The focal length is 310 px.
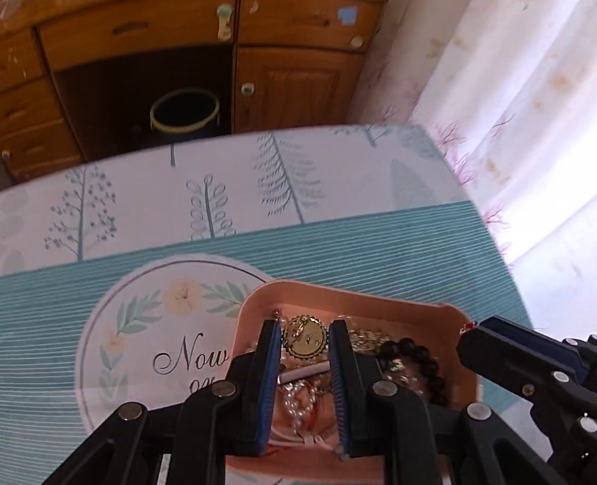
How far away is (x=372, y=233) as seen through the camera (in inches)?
12.69

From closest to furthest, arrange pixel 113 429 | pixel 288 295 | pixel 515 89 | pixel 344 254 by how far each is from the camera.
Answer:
pixel 113 429 → pixel 288 295 → pixel 344 254 → pixel 515 89

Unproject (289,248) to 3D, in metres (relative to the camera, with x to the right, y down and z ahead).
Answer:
(-0.009, 0.006, 0.299)

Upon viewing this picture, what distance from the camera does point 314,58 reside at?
2.543 ft

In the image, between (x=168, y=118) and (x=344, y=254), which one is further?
(x=168, y=118)

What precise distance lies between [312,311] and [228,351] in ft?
0.262

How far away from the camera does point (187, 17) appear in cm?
58.5

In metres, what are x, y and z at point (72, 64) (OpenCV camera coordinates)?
(-0.626, -0.491, 0.585)

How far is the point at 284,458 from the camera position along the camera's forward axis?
0.649 ft

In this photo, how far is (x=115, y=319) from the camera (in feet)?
0.782

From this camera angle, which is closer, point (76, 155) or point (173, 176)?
point (173, 176)

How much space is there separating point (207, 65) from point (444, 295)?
83.3 centimetres

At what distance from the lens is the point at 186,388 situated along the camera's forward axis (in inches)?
8.81

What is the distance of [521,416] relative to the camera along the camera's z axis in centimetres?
24.2

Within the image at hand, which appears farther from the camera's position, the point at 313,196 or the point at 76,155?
the point at 76,155

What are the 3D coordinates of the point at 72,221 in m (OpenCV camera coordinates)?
(-0.244, -0.023, 0.273)

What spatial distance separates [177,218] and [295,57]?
27.03 inches

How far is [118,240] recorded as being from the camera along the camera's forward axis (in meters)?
0.274

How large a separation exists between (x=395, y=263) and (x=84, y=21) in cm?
87.5

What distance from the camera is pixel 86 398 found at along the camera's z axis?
200mm

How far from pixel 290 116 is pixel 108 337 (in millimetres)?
903

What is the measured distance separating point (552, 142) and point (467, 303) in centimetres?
29.1

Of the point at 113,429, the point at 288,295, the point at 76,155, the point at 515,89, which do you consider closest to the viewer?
the point at 113,429
